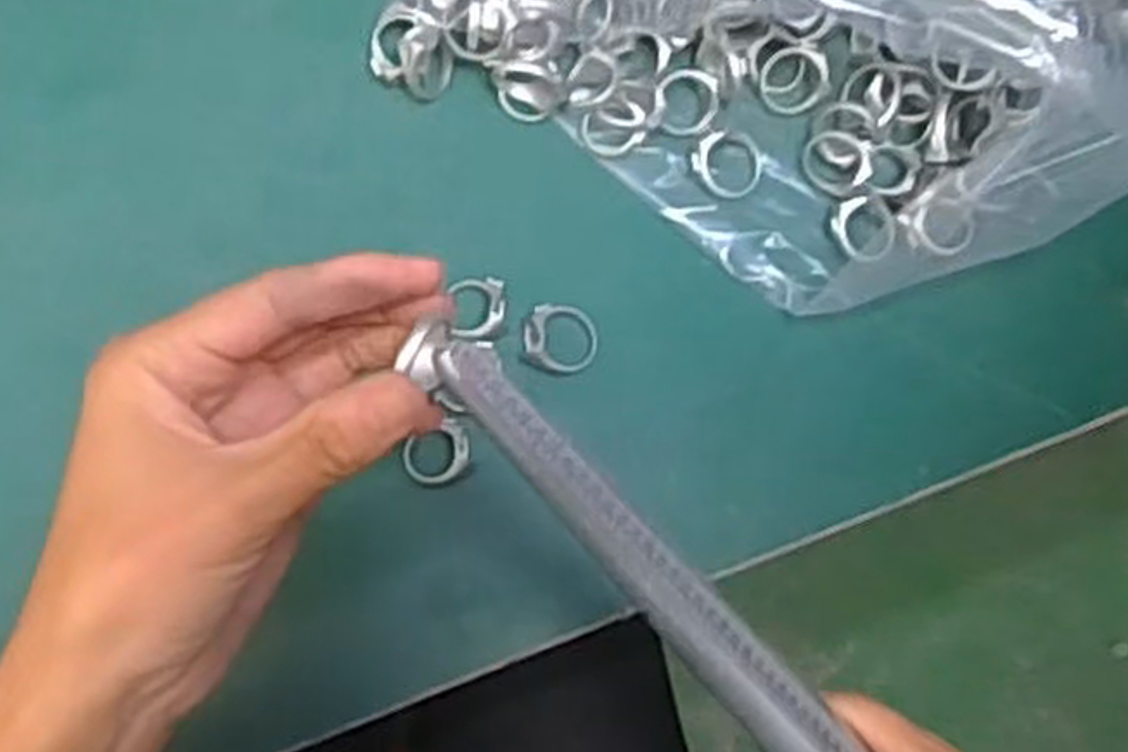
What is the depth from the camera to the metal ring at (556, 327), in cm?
44.3
